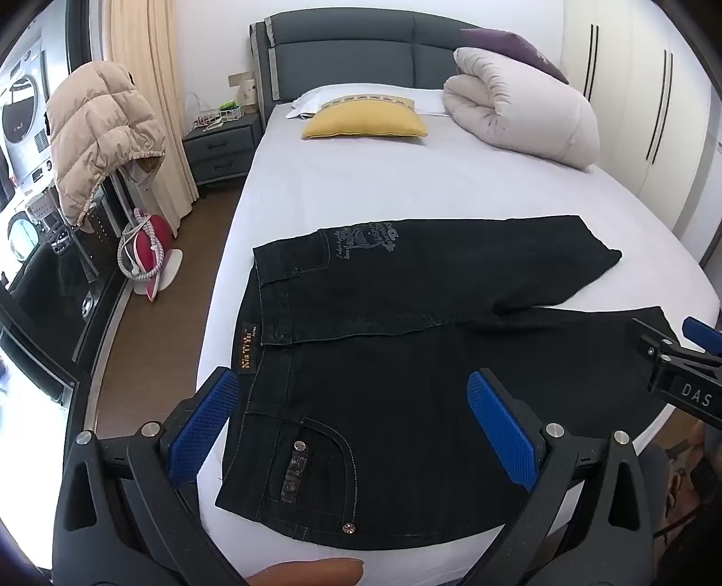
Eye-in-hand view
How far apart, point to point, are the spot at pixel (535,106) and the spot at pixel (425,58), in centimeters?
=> 96.5 centimeters
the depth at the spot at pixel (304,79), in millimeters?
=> 1376 millimeters
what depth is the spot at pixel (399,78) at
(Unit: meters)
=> 1.448 meters
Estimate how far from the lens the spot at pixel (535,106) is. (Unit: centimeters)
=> 85.5 centimeters
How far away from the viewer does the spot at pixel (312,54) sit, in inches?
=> 50.0 inches
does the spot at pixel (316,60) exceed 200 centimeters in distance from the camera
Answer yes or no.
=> no
